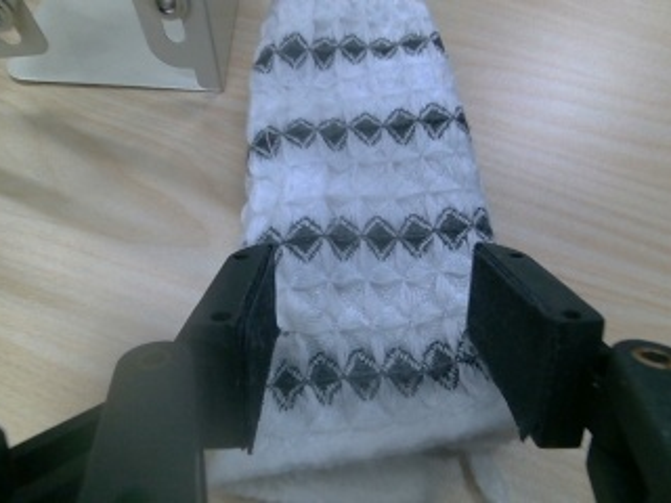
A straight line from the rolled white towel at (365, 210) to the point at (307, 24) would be 0.09 meters long.
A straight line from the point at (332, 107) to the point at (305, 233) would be 0.06 meters long.
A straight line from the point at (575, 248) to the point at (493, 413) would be 0.08 meters long.
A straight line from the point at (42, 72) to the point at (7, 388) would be 0.12 meters long.
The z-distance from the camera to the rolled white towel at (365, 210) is 0.14 meters.
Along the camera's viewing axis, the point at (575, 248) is 0.16 meters out.
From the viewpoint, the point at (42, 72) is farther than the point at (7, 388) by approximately 0.05 meters.
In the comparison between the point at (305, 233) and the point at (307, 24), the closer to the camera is the point at (305, 233).
